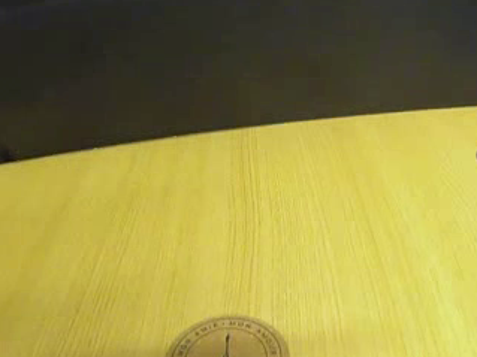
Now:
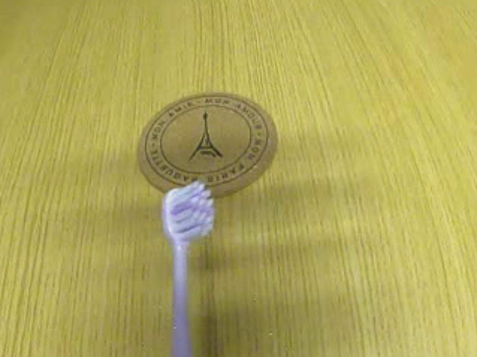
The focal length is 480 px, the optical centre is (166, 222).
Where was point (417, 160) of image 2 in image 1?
out of view
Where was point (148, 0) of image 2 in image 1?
[191, 205]
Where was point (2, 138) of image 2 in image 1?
[43, 328]
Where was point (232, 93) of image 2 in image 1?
[254, 317]
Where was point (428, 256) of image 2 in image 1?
out of view
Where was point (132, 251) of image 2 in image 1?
out of view
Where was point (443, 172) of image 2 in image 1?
out of view
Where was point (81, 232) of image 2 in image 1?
out of view
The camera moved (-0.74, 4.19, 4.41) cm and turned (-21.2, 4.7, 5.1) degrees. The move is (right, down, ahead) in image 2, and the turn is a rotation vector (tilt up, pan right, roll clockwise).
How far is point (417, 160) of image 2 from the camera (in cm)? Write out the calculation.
Same point in image 1: out of view, so can't triangulate
Estimated depth ~ 26.4 cm
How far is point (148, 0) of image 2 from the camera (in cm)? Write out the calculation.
Same point in image 1: (191, 205)
Lens distortion: too large to triangulate
Estimated depth ~ 42.7 cm
